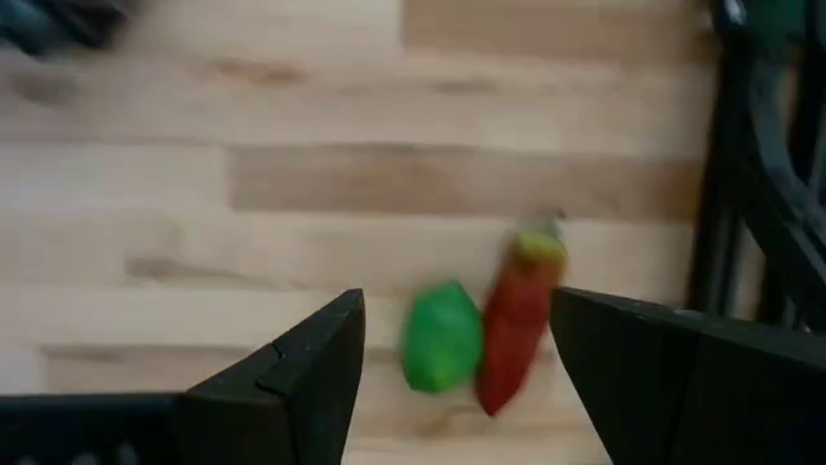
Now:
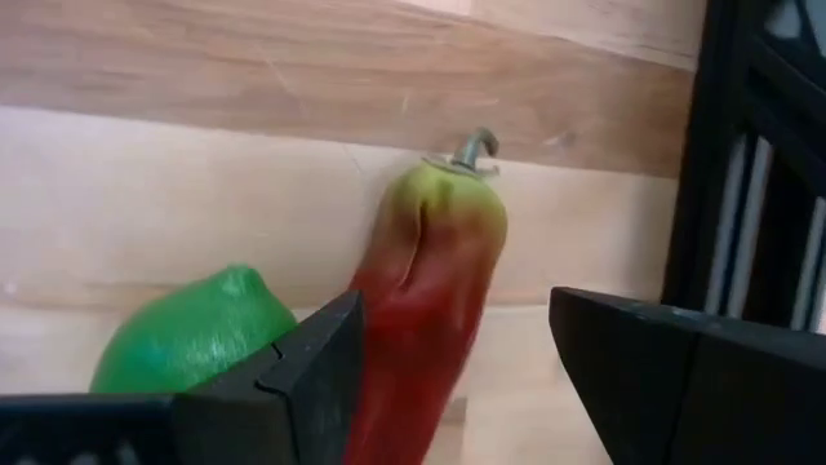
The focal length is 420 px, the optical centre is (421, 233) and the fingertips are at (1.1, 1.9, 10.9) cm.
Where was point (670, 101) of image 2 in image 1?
[686, 180]
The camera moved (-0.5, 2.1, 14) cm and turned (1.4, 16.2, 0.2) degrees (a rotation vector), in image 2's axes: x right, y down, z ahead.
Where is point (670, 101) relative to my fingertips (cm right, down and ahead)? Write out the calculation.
Same point in image 1: (686, 180)
Lens distortion: small
Corrected for the turn = (686, 180) rotated by (-1.4, -16.2, -0.2) degrees = (541, 196)
Parallax in x = 541 - 670 = -129 px
Pixels from centre = 541 - 421 = 120 px
Depth = (focal length * move right - pixels from centre * move ahead) / parallax = (420 * (-0.5) - 120 * 14) / (-129) = (-210 - 1680) / (-129) = -1890 / (-129) = 14.7 cm
Right of the camera = (x - centre x) * depth / focal length = (670 - 421) * 14.7 / 420 = 8.7 cm
Down from the camera = (y - centre y) * depth / focal length = (101 - 233) * 14.7 / 420 = -4.6 cm
Offset = (right, down, depth) - fingertips = (8.7, -4.6, 14.7) - (1.1, 1.9, 10.9) = (7.6, -6.5, 3.8) cm
Between the fingers? no
